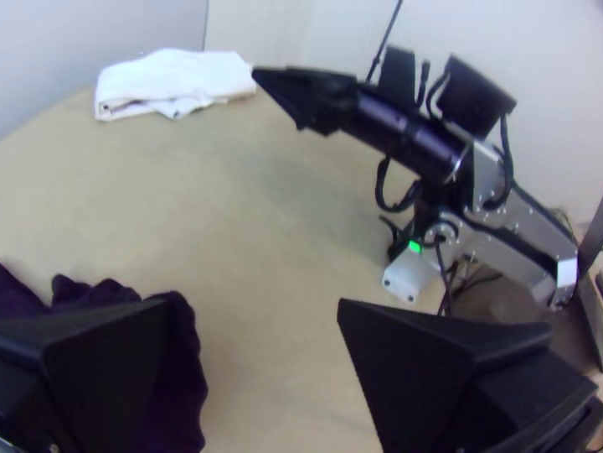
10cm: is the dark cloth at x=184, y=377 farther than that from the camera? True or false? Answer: True
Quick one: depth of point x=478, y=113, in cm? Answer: About 19.3cm.
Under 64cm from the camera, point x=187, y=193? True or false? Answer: True
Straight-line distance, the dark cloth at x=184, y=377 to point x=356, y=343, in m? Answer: I'd say 0.185m.
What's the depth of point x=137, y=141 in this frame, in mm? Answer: It's 373mm away.
